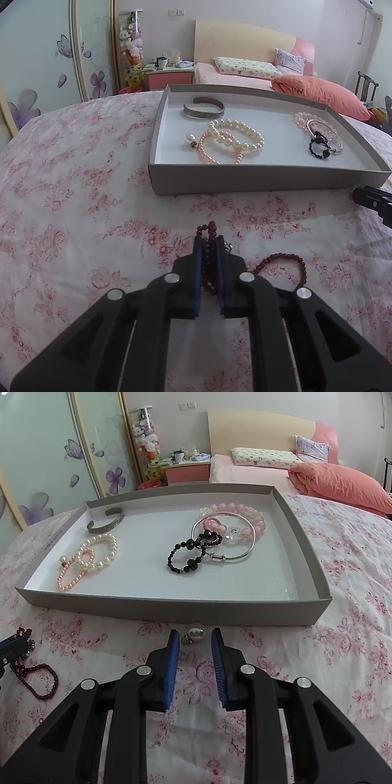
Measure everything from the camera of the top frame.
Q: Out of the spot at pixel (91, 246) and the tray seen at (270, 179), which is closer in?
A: The spot at pixel (91, 246) is nearer.
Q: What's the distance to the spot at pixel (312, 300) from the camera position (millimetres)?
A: Roughly 56 millimetres.
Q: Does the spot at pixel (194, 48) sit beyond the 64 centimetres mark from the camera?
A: Yes.
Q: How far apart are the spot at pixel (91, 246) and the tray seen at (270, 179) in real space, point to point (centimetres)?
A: That's roughly 16.0 centimetres.
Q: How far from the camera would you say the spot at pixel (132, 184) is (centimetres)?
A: Looks like 16.9 centimetres.
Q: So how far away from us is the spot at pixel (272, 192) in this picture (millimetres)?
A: Somewhere near 167 millimetres.
